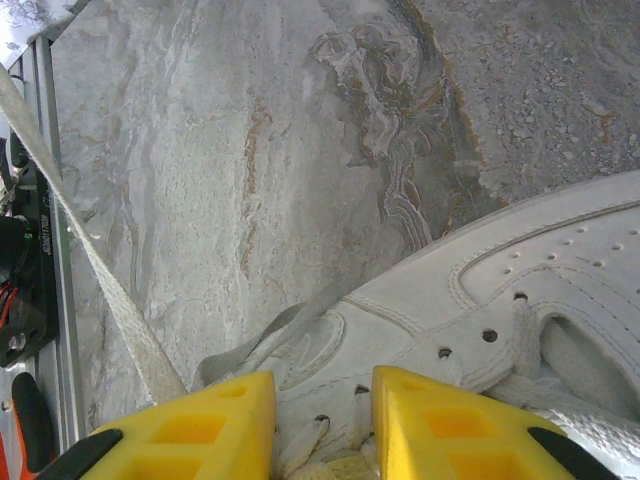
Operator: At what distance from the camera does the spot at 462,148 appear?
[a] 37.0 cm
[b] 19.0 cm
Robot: b
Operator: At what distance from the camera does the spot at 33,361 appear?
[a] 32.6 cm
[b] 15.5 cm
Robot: a
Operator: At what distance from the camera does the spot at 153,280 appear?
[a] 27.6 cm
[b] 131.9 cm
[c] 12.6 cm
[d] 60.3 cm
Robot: a
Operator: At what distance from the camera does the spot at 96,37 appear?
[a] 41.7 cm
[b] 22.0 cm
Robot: a
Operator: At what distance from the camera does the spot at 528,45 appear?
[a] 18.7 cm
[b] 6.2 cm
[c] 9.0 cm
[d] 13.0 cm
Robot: a
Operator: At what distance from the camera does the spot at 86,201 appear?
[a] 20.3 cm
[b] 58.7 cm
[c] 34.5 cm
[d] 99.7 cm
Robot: c
